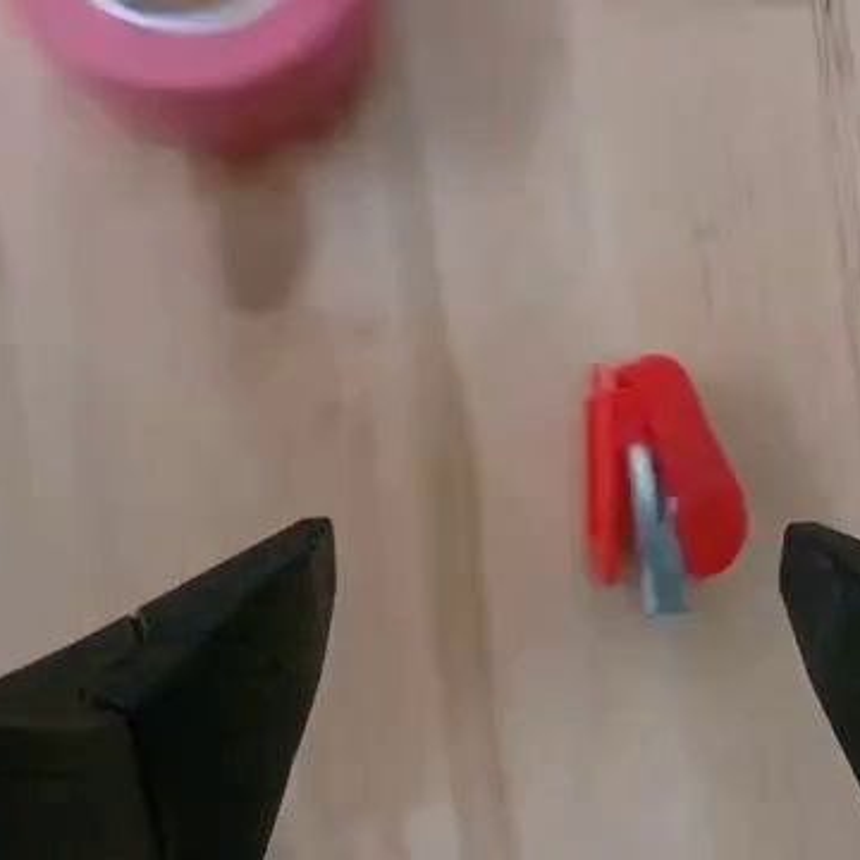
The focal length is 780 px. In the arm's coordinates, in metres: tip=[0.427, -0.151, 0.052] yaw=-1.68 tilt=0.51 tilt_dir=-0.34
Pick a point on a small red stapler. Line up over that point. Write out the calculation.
Small red stapler: at (660, 490)
Going straight down, the gripper lands at: (521, 566)
Offset right in the image ≈ 0.019 m
Offset up in the image ≈ 0.013 m
Image right, in the arm's axes = (cos(yaw), sin(yaw)) = (cos(-1.68), sin(-1.68)) = (-0.109, -0.994)
Image up, in the arm's axes = (-sin(yaw), cos(yaw)) = (0.994, -0.109)
Move = offset right × image right + offset up × image up = 0.019 × (-0.109, -0.994) + 0.013 × (0.994, -0.109) = (0.011, -0.020) m
New position = tip + move = (0.427, -0.151) + (0.011, -0.020) = (0.438, -0.171) m
Distance to move = √(0.011² + (-0.020)²) = 0.023 m
Lined up already (within 0.02 m)? 0.023 ≥ 0.02, so no
